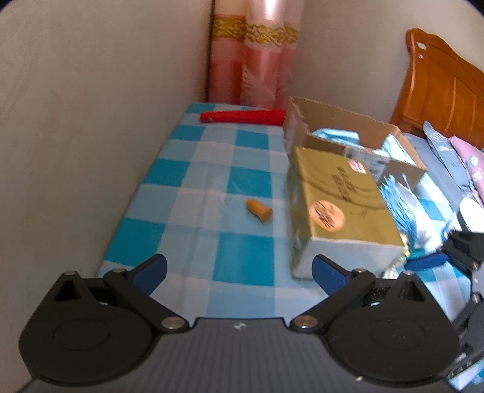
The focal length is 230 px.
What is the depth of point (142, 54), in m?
0.198
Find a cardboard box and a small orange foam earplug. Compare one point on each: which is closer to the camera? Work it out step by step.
Cardboard box: at (296, 130), depth ≈ 29.6 cm
Small orange foam earplug: at (263, 212), depth ≈ 24.0 cm
Depths: 24.0 < 29.6
Answer: small orange foam earplug
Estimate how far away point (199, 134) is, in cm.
36.9
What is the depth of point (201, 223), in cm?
23.3
